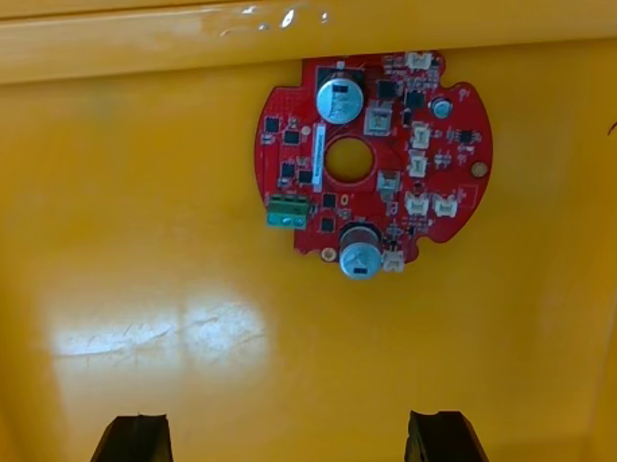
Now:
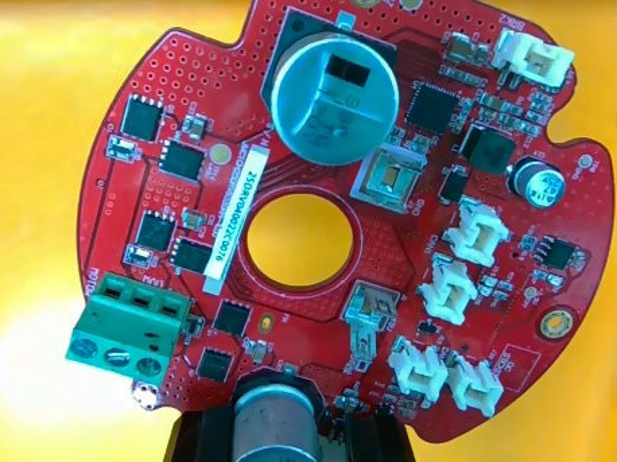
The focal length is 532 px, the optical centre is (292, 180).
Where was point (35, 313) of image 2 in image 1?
[162, 297]
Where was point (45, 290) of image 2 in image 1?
[170, 280]
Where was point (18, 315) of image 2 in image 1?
[149, 300]
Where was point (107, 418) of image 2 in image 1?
[213, 378]
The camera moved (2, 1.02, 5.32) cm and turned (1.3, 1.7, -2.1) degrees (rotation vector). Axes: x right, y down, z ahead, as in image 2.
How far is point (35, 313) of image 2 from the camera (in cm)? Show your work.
In image 1: (162, 297)
Lens distortion: small
With the camera's turn undone = (162, 297) rotated by (-1.3, -1.7, 2.1) degrees = (140, 305)
Shift in x = 140 − 35 = 105 px
Pixels from centre = 140 − 292 = -152 px
Depth = (focal length × move right − pixels from centre × move ahead) / shift = (532 × 2 − (-152) × 5.32) / 105 = (1064 − (-808.64)) / 105 = 1872.64 / 105 = 17.8 cm
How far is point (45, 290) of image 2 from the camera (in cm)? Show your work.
In image 1: (170, 280)
Lens distortion: small
With the camera's turn undone = (170, 280) rotated by (-1.3, -1.7, 2.1) degrees = (149, 288)
Shift in x = 149 − 45 = 104 px
Pixels from centre = 149 − 292 = -143 px
Depth = (focal length × move right − pixels from centre × move ahead) / shift = (532 × 2 − (-143) × 5.32) / 104 = (1064 − (-760.76)) / 104 = 1824.76 / 104 = 17.5 cm
